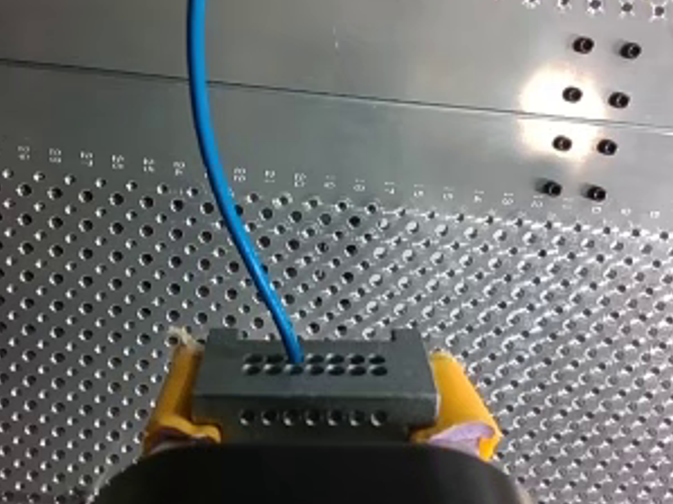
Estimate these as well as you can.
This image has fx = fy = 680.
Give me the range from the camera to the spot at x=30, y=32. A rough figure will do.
~0.41 m.
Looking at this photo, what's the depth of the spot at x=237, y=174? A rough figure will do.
~0.44 m.
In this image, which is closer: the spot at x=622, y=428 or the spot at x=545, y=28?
The spot at x=545, y=28.
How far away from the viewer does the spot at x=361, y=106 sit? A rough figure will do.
~0.43 m.
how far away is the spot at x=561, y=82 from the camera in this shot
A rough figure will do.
~0.44 m.
